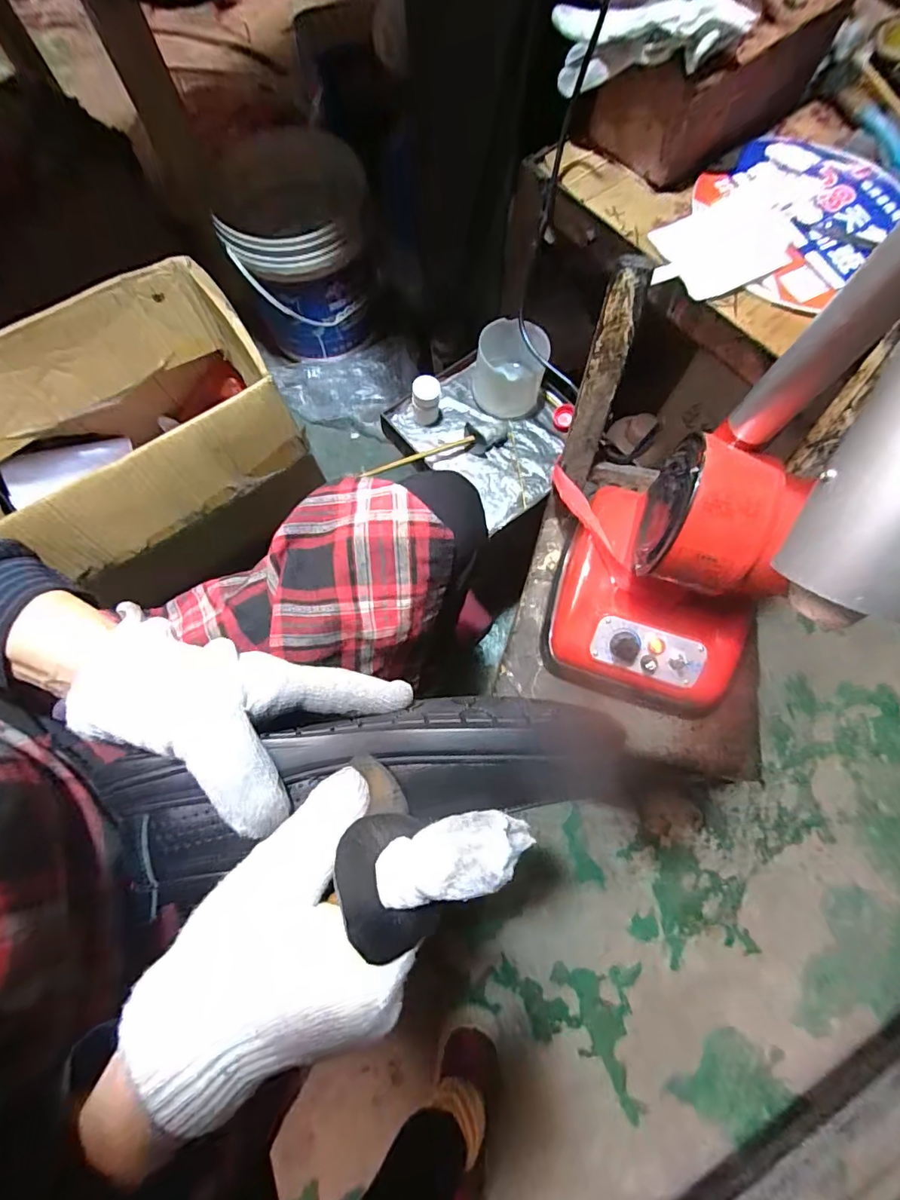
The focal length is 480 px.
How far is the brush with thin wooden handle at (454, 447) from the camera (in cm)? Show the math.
Opposite edges: (359, 474), (505, 442)
True size ≈ 18.8 cm
Apparent size = √((505 - 359)² + (474 - 442)²) = 149 px
Depth = focal length · true size / apparent size = 480 · 18.8 / 149 = 60.6 cm
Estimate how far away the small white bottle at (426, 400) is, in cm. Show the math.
Opposite edges: (426, 374), (426, 426)
True size ≈ 6.7 cm
Apparent size = 426 - 374 = 52 px
Depth = focal length · true size / apparent size = 480 · 6.7 / 52 = 61.8 cm
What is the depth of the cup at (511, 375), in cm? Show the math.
Opposite edges: (511, 319), (511, 420)
True size ≈ 12.9 cm
Apparent size = 420 - 319 = 101 px
Depth = focal length · true size / apparent size = 480 · 12.9 / 101 = 61.3 cm
